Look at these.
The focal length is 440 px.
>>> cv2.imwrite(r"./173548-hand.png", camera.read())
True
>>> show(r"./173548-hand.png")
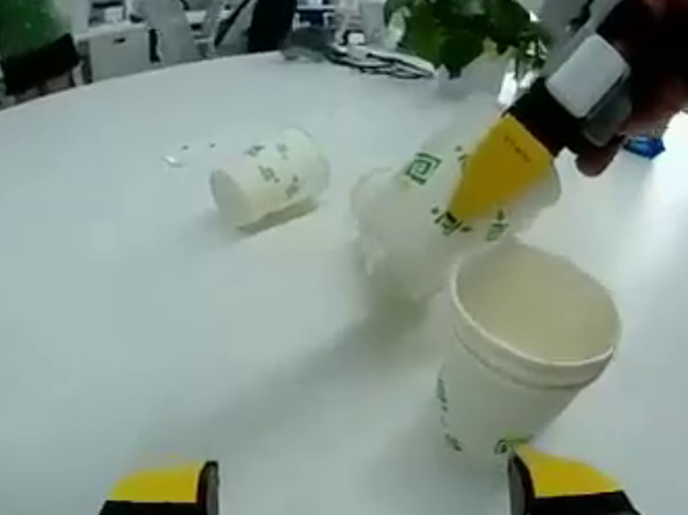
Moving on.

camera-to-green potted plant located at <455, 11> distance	69.8 cm
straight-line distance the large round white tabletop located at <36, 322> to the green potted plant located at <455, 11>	78.6 cm
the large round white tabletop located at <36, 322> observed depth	25.4 cm
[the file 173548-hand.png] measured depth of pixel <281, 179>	35.4 cm
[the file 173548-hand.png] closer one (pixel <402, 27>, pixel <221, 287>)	Pixel <221, 287>
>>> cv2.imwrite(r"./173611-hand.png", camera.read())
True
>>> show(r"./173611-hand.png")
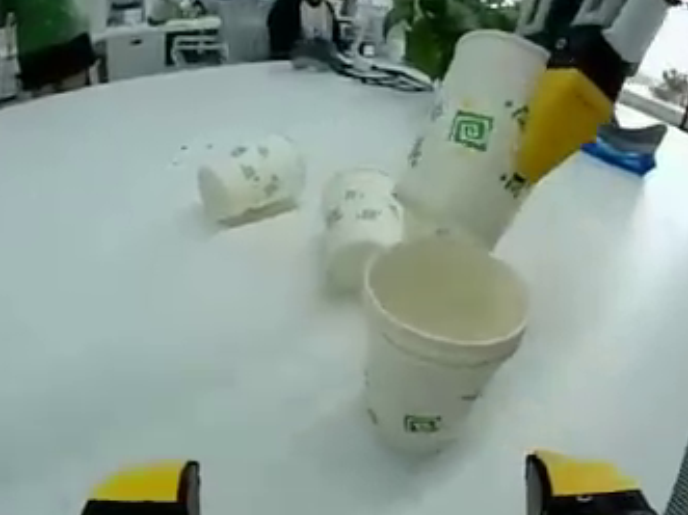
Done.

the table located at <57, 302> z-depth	28.3 cm
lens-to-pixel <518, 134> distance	16.7 cm
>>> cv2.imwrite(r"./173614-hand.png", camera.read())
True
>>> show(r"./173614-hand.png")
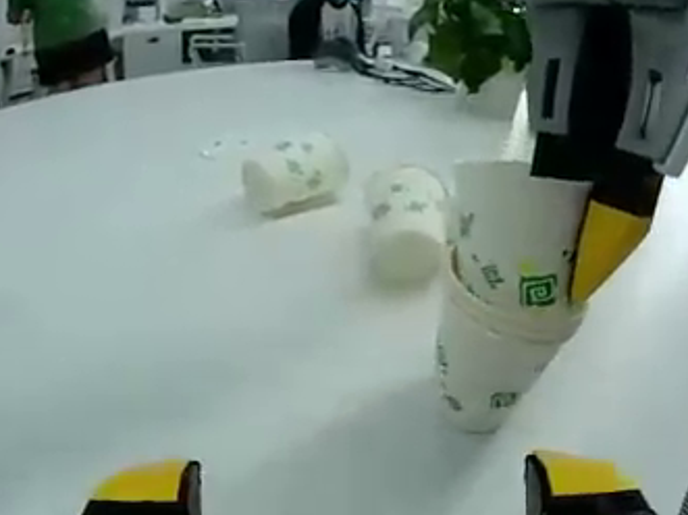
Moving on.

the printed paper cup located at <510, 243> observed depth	16.8 cm
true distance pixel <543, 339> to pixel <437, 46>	81.7 cm
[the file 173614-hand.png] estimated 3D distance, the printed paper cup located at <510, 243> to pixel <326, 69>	106.1 cm
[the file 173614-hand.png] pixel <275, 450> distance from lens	21.1 cm
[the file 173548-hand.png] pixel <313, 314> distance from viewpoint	28.6 cm
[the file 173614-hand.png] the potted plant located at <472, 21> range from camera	74.0 cm
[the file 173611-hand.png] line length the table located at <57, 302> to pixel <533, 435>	34.0 cm
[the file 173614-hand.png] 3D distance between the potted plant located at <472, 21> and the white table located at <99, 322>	80.2 cm
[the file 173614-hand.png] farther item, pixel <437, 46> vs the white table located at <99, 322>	Pixel <437, 46>
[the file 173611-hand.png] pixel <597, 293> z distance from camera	35.2 cm
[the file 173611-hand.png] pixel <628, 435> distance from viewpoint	22.2 cm
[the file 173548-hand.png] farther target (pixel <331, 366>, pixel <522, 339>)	Pixel <331, 366>
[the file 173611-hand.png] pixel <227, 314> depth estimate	29.5 cm
